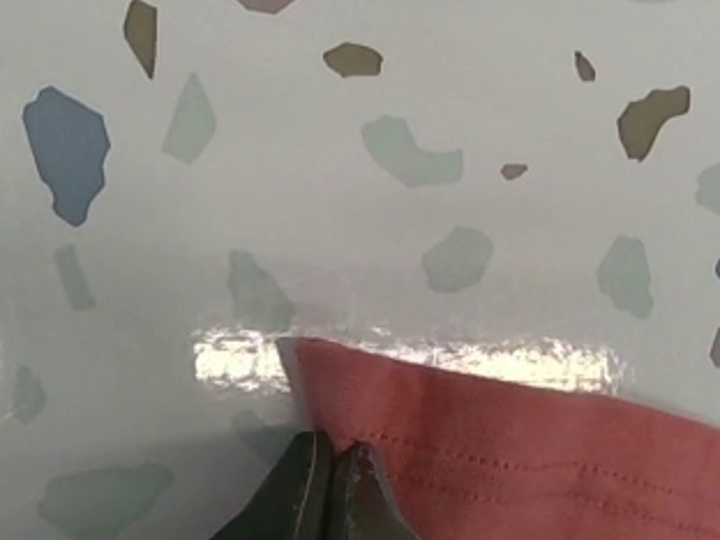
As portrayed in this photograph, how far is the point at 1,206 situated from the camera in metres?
0.143

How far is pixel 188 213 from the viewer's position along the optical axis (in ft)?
0.493

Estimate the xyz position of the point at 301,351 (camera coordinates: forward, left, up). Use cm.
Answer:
(15.3, 1.0, -1.4)

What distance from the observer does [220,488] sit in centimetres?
14.8

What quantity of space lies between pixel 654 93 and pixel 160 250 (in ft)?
0.325

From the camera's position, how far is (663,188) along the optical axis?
175 mm

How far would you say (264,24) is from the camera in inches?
6.13

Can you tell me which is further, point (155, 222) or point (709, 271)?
point (709, 271)

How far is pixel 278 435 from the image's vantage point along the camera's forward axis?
152mm

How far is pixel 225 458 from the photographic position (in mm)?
149

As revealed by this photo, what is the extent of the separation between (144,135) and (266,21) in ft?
0.095

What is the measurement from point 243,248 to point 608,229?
0.228 ft

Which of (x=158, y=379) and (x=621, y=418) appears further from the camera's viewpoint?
(x=621, y=418)

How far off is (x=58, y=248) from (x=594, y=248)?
0.314 feet

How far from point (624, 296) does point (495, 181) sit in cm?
3.4

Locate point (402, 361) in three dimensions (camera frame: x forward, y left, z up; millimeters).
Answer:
(158, -8, -16)

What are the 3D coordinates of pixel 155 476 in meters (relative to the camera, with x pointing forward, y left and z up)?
(0.146, 0.033, -0.034)

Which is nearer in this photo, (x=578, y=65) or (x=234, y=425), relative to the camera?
(x=234, y=425)

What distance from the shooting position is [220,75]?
0.153 metres

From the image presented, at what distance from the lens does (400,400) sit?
15.7 cm

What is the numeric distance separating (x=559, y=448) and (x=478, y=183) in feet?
0.166
